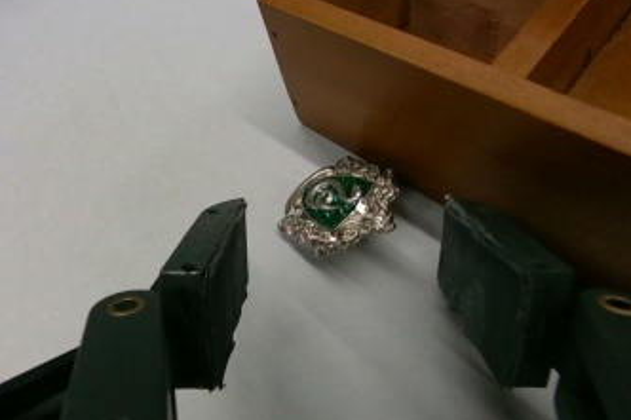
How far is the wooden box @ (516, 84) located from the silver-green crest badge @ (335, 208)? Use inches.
2.2 inches.
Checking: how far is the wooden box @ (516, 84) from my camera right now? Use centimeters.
7.7 centimeters.
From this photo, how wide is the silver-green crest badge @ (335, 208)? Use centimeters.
3.5 centimeters.
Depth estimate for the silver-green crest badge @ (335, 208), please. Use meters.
0.117 meters.
